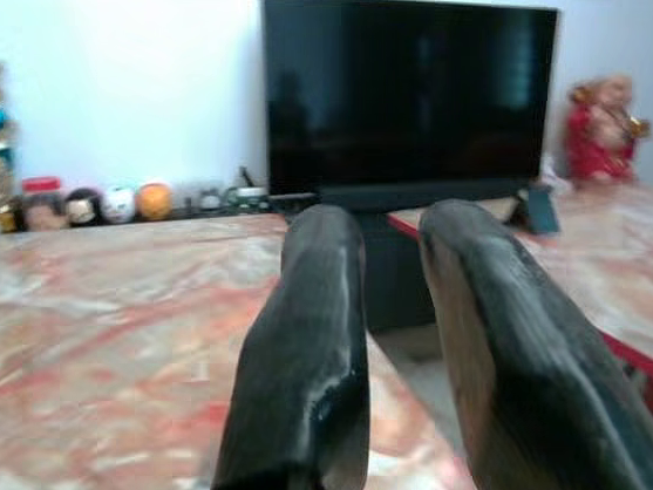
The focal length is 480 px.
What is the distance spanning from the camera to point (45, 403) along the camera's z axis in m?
0.40

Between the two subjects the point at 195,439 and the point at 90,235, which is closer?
the point at 195,439

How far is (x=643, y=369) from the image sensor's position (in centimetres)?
46.7

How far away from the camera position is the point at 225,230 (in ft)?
2.87

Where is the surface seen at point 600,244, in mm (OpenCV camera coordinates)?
(455, -1, 776)

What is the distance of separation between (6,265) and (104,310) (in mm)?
272

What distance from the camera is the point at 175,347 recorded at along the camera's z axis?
1.582 feet

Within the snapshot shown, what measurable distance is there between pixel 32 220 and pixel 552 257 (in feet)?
4.42

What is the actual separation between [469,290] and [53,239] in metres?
0.92

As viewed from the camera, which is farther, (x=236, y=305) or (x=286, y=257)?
(x=236, y=305)

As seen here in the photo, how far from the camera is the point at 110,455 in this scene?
345mm

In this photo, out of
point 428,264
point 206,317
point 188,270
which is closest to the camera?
point 428,264

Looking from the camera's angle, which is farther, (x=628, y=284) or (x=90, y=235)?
(x=90, y=235)

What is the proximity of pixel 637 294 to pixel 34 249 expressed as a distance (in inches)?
35.84

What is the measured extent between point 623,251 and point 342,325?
0.82 meters

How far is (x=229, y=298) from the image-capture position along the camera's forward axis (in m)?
0.59

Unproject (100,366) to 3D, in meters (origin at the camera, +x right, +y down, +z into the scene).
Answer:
(-0.220, 0.117, 0.452)

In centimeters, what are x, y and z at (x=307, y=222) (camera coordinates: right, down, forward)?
(-0.4, -0.5, 9.1)

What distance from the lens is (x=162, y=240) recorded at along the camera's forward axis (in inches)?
32.32

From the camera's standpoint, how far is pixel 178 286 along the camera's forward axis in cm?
62.7

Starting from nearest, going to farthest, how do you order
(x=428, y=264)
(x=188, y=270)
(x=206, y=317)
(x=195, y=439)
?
(x=428, y=264) → (x=195, y=439) → (x=206, y=317) → (x=188, y=270)

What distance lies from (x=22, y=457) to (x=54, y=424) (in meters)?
0.03

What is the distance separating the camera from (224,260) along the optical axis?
716 millimetres
